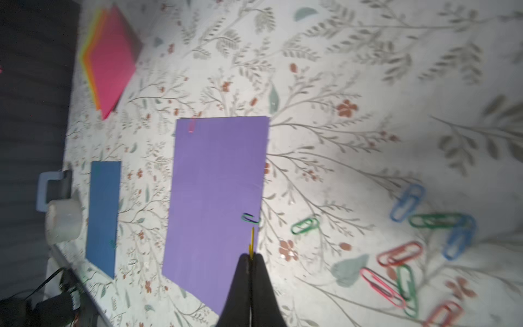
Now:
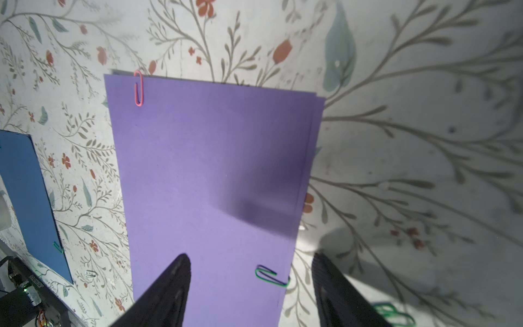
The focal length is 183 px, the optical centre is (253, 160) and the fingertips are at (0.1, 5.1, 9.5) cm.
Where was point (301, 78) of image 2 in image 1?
[261, 110]
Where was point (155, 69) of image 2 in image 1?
[201, 115]
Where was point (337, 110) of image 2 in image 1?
[275, 121]
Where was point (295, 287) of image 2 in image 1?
[264, 224]
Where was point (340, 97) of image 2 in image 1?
[275, 116]
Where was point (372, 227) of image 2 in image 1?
[294, 174]
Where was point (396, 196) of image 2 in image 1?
[301, 155]
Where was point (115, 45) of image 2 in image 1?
[184, 106]
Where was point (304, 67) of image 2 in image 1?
[262, 106]
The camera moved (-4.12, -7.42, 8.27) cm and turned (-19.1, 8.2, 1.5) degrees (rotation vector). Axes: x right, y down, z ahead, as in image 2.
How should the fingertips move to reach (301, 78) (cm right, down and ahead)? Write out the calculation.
Same point in image 1: (261, 110)
Lens distortion: small
Without the rotation = (261, 110) rotated by (19.1, -8.2, -1.5) degrees = (231, 34)
Parallax in x = 231 − 301 = -70 px
Pixels from centre = 231 − 253 = -22 px
Depth = (focal length × move right − pixels from centre × move ahead) ÷ parallax = (183 × (-4.12) − (-22) × 8.27) ÷ (-70) = (-753.96 − (-181.94)) ÷ (-70) = -572.02 ÷ (-70) = 8.2 cm
Right of the camera ≈ 2.1 cm
Down from the camera ≈ -3.4 cm
Offset = (right, down, depth) − fingertips = (2.1, -3.4, 8.2) − (0.1, 5.1, 9.5) = (2.0, -8.5, -1.3) cm
Between the fingers? no
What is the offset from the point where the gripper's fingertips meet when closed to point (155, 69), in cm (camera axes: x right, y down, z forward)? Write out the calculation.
Same point in image 1: (201, 115)
Lens distortion: small
Without the rotation = (201, 115) rotated by (19.1, -8.2, -1.5) degrees = (157, 38)
Parallax in y = 38 − 69 = -31 px
Pixels from centre = 38 − 160 = -122 px
Depth = (focal length × move down − pixels from centre × move ahead) ÷ parallax = (183 × (-7.42) − (-122) × 8.27) ÷ (-31) = (-1357.86 − (-1008.94)) ÷ (-31) = -348.92 ÷ (-31) = 11.3 cm
Right of the camera ≈ -6.0 cm
Down from the camera ≈ -5.2 cm
Offset = (right, down, depth) − fingertips = (-6.0, -5.2, 11.3) − (0.1, 5.1, 9.5) = (-6.1, -10.3, 1.8) cm
Between the fingers? no
